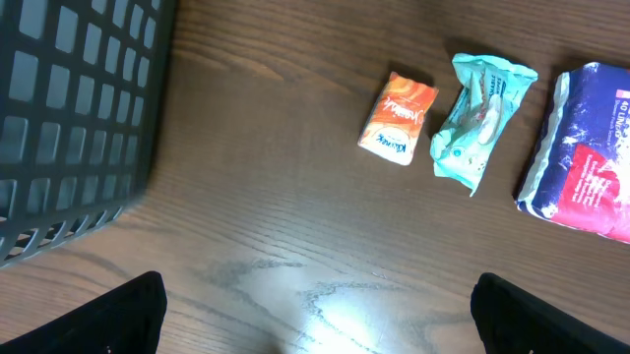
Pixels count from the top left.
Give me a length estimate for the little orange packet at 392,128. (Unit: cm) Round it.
~7cm.

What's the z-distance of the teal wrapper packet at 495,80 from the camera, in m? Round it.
~0.27m.

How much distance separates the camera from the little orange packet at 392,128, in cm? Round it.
~29cm.

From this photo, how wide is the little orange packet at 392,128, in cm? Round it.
~5cm.

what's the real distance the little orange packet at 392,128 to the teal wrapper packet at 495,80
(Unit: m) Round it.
~0.10m.

